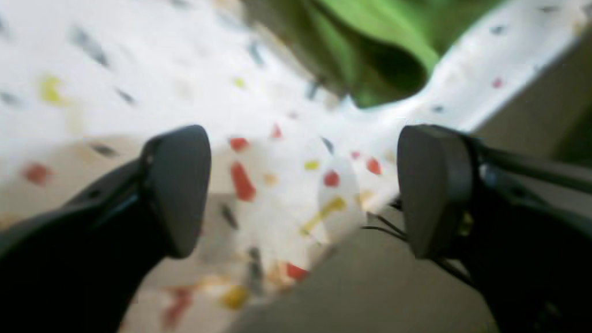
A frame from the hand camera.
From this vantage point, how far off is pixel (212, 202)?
Looks like 15.9 centimeters.
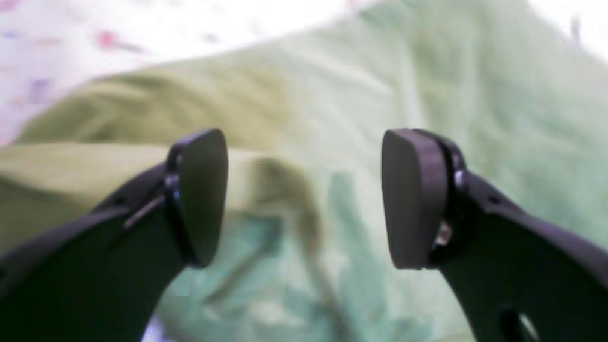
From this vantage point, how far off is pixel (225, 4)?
Looks like 18.5 centimeters.
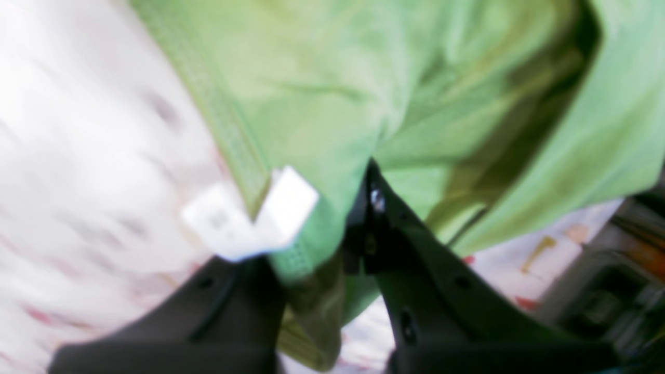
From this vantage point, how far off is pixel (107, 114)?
Looks like 9.9 centimeters.
